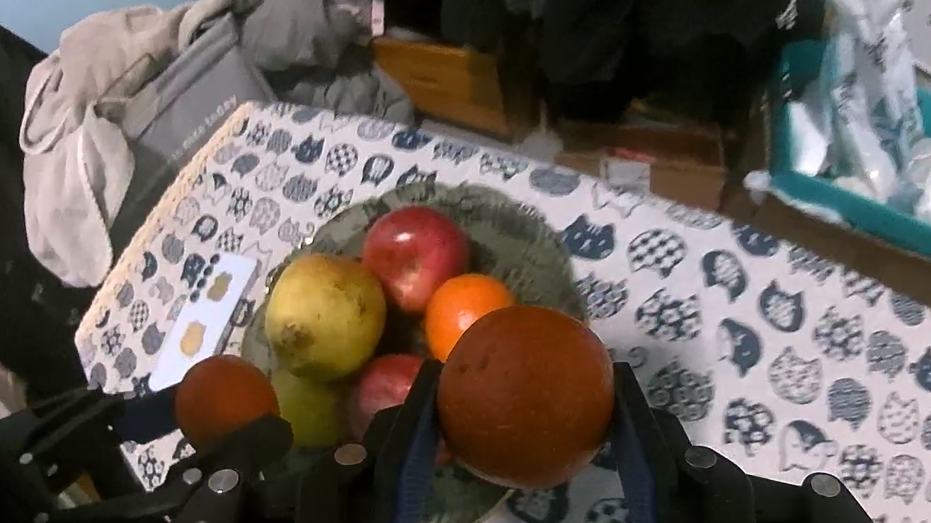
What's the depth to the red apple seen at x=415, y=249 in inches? about 10.5 inches
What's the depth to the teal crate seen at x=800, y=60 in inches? about 16.7 inches
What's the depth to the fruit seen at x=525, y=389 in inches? about 3.5 inches
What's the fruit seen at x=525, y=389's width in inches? about 1.6 inches
